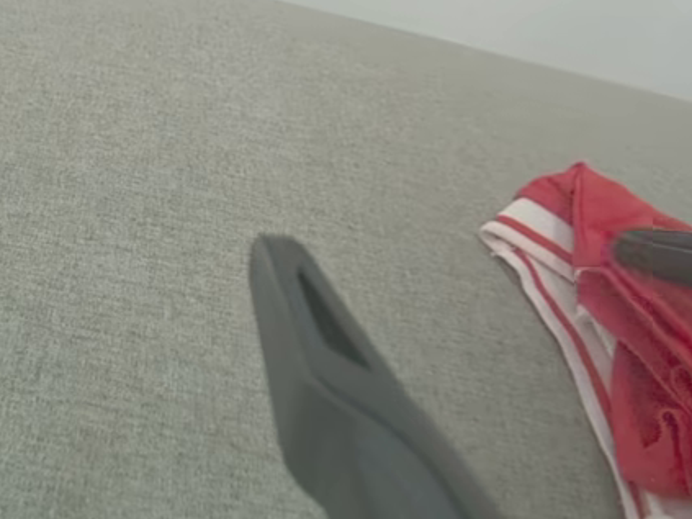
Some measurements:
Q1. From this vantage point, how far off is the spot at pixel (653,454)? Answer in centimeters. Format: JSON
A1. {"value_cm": 24.5}

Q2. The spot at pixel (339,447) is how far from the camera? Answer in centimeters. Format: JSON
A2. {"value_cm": 8.2}

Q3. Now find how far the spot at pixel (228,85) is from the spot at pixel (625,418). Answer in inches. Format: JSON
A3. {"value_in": 7.5}

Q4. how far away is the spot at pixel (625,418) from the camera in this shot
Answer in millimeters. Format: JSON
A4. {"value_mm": 258}

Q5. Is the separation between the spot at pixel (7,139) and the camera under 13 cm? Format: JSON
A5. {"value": false}

